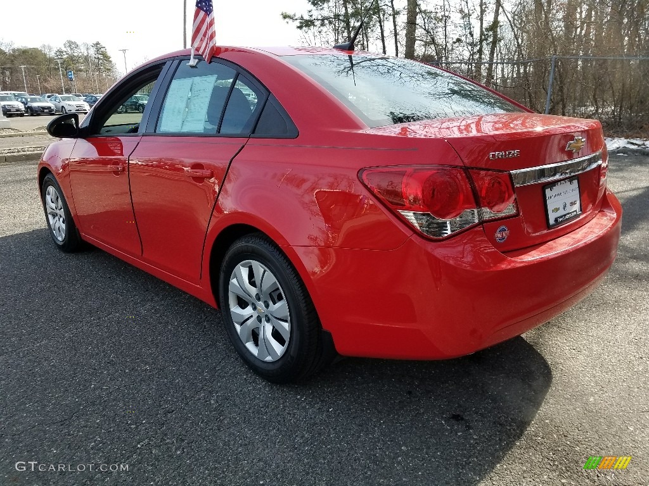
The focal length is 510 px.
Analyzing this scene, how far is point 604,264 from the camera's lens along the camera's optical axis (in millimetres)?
2330

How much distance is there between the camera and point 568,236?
7.18 feet

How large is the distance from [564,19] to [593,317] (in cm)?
1327

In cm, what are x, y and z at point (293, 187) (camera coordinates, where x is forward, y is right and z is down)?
(215, -13, -23)

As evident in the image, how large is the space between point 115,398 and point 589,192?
7.97 ft

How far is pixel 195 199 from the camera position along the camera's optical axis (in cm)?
268

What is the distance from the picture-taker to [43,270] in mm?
4148

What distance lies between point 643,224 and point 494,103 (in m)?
3.25

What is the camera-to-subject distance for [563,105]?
12.8 m

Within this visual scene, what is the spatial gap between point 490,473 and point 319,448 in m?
0.65

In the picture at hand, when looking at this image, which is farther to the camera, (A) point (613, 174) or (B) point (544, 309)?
(A) point (613, 174)

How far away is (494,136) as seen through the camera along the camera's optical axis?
74.9 inches

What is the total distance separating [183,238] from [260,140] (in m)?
0.81

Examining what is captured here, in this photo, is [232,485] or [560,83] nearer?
[232,485]

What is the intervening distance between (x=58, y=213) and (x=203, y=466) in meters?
3.38

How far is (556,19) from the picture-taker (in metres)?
13.7

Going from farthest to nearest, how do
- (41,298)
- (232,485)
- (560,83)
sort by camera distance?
(560,83) > (41,298) > (232,485)

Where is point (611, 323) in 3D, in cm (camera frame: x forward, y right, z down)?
(303, 171, 48)

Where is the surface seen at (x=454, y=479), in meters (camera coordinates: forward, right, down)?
(1.84, 0.47, 0.86)

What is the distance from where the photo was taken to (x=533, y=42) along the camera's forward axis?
45.6 ft

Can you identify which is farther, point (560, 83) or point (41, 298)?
point (560, 83)

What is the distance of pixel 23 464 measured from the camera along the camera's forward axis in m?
1.98

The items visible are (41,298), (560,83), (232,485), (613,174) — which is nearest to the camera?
(232,485)
